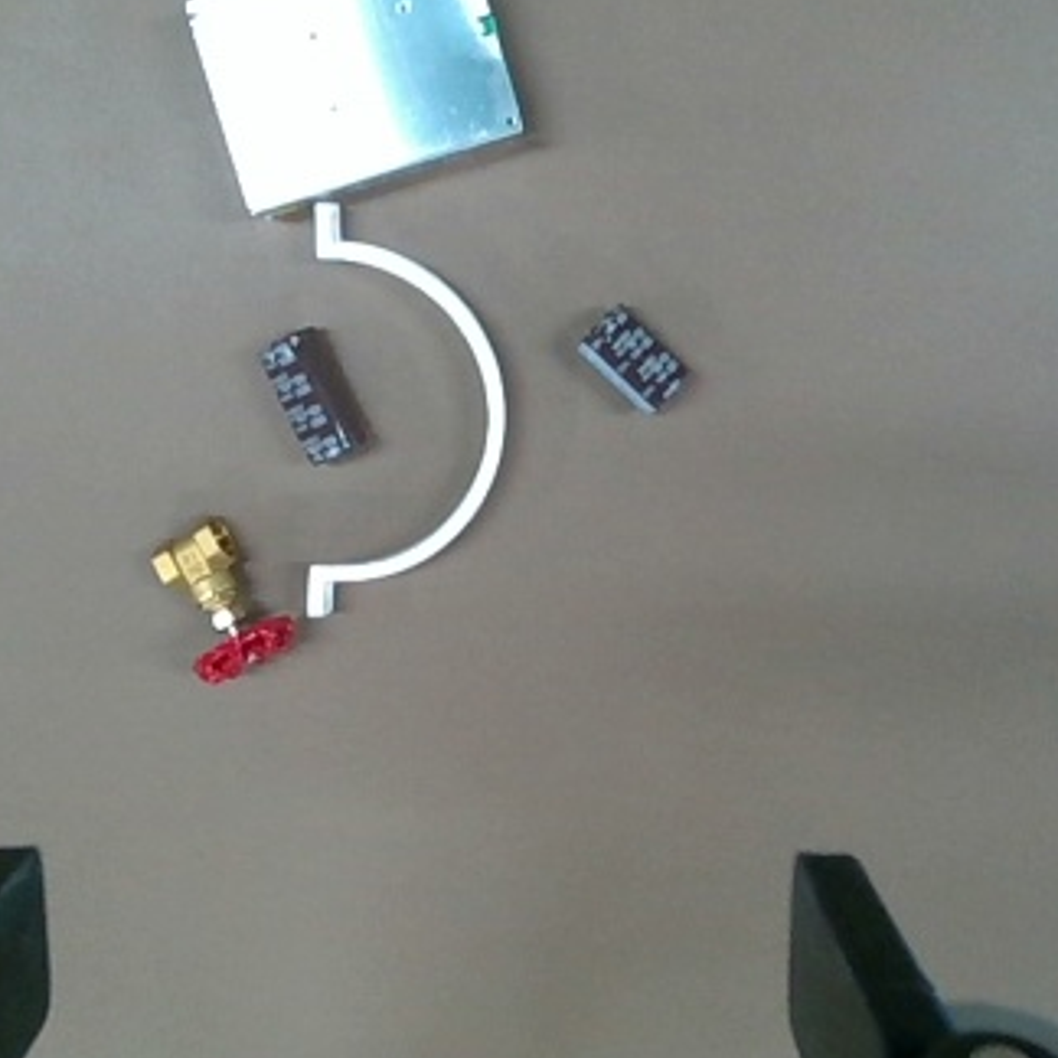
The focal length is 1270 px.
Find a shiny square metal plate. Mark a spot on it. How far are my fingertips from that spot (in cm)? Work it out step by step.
Where the fingertips would meet: at (417, 923), depth ≈ 16.4 cm
Shiny square metal plate: at (351, 63), depth ≈ 56.2 cm
Ahead = object depth - fingertip depth = 56.2 - 16.4 = 39.8 cm
Right of the fingertips ≈ -5.5 cm
Down from the fingertips ≈ -23.2 cm
Distance = sqrt(ahead^2 + right^2 + down^2) = sqrt(39.8^2 + (-5.5)^2 + (-23.2)^2) = 46.4 cm
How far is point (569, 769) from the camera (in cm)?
64.2
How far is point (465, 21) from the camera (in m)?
0.56
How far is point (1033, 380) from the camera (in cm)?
60.7
